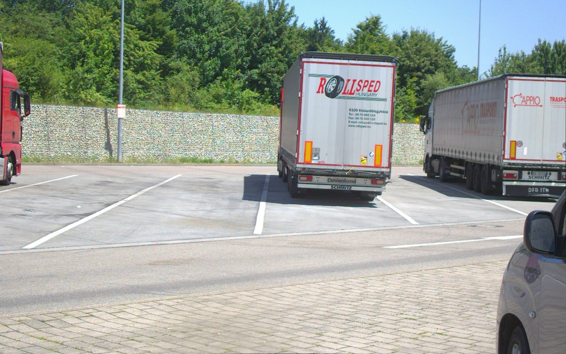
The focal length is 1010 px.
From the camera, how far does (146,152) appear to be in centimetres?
4942

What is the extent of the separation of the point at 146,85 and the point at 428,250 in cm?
3766

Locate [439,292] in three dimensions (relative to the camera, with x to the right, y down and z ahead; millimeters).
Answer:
(1599, 1196, 10229)

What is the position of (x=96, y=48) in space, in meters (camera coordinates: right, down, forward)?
(-9.36, -6.27, 51.13)

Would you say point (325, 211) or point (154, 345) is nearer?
point (154, 345)

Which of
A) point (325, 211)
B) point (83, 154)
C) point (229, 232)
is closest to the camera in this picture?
point (229, 232)

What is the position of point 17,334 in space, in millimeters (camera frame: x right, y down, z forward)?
(-1968, 1193, 7531)

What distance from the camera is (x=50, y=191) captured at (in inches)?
1069

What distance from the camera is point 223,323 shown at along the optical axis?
26.8 feet

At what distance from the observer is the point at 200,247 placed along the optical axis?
16295mm

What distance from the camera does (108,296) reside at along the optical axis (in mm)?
10188

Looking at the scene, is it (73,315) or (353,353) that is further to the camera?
(73,315)

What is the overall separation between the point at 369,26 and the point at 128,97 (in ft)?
78.4

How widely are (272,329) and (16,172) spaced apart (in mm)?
22622

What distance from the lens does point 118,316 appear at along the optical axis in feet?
27.4

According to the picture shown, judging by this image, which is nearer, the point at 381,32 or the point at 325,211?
the point at 325,211

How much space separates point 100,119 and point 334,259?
115ft

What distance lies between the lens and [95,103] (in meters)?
50.0

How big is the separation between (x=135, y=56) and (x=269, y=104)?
9334 millimetres

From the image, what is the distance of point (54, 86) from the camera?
48613mm

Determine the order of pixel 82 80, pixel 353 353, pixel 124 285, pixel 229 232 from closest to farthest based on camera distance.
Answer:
pixel 353 353, pixel 124 285, pixel 229 232, pixel 82 80

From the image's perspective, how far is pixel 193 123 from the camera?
5188cm

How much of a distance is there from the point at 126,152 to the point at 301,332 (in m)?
41.5
